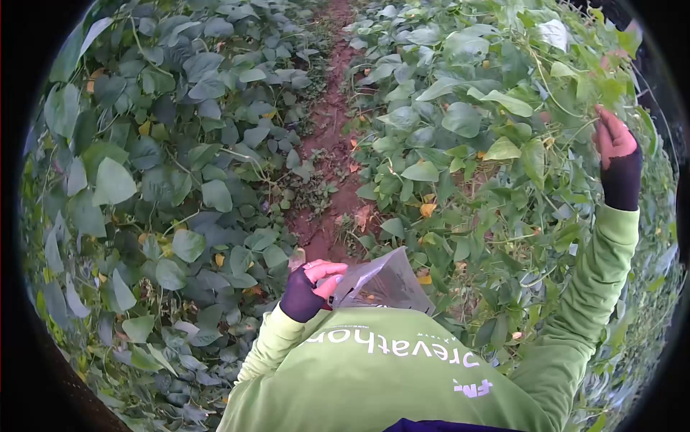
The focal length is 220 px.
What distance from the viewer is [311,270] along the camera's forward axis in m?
0.354

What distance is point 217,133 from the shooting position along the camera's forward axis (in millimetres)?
730

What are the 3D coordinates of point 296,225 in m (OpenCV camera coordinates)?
(-0.394, 0.076, 1.387)

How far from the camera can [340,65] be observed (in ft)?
6.114

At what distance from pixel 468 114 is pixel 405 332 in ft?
1.433

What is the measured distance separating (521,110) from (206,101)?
0.817 meters

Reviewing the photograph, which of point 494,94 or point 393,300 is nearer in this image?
point 494,94

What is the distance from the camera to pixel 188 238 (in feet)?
1.183

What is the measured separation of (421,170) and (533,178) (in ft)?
0.959

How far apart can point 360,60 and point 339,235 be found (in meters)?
1.250

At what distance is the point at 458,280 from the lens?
2.333ft

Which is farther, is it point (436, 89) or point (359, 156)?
point (359, 156)

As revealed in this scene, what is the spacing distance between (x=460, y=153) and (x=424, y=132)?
0.113 m

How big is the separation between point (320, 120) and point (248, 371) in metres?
1.691

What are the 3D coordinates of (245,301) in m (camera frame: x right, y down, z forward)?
(-0.548, 0.428, 0.913)

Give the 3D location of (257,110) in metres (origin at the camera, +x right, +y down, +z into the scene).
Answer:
(-0.492, -0.507, 0.924)

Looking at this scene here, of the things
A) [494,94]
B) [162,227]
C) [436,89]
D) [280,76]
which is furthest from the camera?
[280,76]

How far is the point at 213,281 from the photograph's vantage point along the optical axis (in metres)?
0.680

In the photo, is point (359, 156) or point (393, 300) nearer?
point (393, 300)

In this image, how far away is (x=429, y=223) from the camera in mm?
805

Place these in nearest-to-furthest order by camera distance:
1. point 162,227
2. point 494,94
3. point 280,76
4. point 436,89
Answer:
point 494,94 → point 436,89 → point 162,227 → point 280,76

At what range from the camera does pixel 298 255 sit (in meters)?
1.198

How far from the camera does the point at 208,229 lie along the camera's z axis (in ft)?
2.011
